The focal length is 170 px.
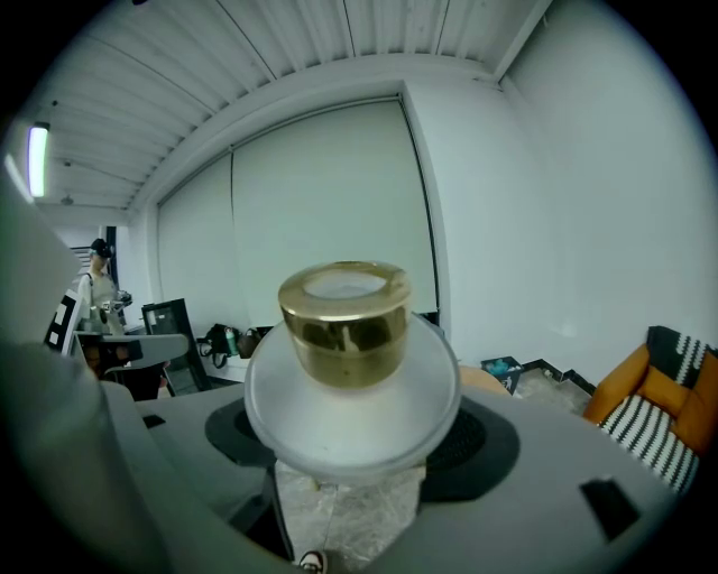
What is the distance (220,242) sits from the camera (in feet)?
4.654

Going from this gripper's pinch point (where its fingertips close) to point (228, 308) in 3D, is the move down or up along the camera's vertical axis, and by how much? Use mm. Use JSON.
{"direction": "down", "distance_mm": 145}

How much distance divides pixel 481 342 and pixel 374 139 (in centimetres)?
179.6

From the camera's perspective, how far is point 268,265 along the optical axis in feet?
4.571

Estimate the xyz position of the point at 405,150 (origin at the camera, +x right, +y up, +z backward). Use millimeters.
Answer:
(367, 1122, -1119)

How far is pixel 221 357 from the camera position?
55.39 inches

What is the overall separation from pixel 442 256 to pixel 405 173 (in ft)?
2.345

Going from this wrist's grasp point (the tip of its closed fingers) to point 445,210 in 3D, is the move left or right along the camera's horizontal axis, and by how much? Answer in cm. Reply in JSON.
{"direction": "right", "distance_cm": 56.1}

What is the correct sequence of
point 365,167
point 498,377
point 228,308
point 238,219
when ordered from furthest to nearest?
point 228,308, point 238,219, point 365,167, point 498,377

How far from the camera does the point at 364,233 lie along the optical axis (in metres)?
1.261

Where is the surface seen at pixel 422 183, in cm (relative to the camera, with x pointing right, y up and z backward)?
(48.3, 82.7, -114.7)

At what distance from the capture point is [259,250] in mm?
1384

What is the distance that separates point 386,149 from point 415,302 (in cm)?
125.8

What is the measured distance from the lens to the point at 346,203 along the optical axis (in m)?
1.242

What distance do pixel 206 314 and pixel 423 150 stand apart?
104.81 inches

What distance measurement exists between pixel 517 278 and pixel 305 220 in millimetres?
1672

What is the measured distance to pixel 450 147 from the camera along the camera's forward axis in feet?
2.941

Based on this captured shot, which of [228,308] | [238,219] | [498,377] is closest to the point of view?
[498,377]

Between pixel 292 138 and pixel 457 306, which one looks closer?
pixel 457 306

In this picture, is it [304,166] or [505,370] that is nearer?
[505,370]

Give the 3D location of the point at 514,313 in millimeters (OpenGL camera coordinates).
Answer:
(1120, -170, -977)

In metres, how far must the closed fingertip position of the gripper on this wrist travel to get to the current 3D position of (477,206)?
1.293

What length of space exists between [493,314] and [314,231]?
4.845 ft

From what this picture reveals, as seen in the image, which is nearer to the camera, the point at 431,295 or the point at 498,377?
the point at 498,377

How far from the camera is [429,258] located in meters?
1.225

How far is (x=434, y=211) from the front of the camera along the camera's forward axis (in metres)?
1.085

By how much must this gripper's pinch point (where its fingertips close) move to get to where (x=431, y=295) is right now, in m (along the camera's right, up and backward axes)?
(0.560, 0.010, -1.151)
